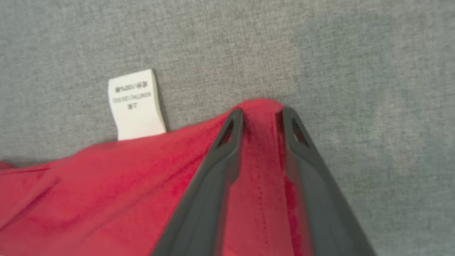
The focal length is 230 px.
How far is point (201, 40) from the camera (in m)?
0.10
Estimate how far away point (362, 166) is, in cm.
10.2
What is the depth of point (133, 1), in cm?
10.7
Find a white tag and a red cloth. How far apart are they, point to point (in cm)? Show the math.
White tag: at (133, 98), depth: about 10.9 cm
Red cloth: at (80, 208), depth: about 12.4 cm
Difference across the image: about 7.4 cm
Depth difference = 12.4 - 10.9 = 1.5 cm
Distance = sqrt(difference across the image^2 + depth difference^2) = sqrt(7.4^2 + 1.5^2) = 7.6 cm
